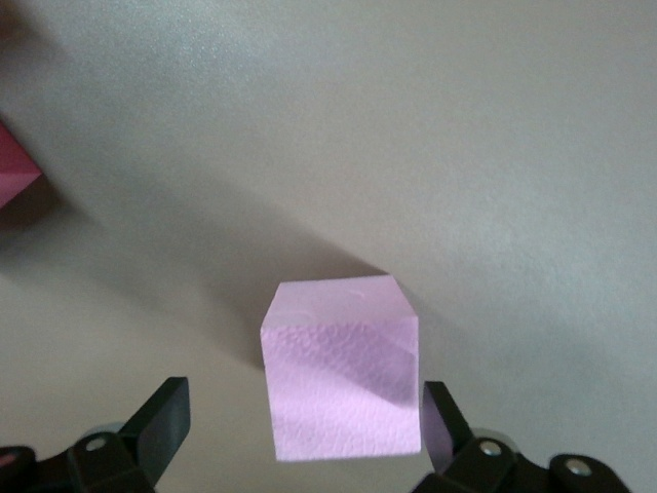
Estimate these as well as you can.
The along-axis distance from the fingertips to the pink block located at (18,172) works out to 3.3 cm.
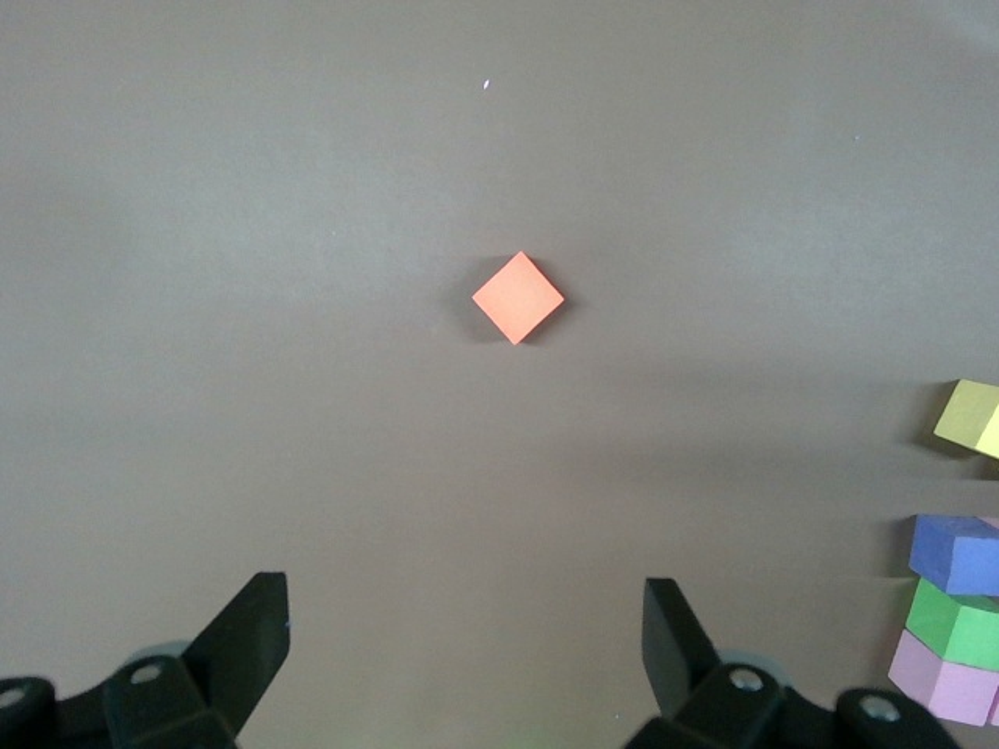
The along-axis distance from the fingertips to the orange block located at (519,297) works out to 39.9 cm.
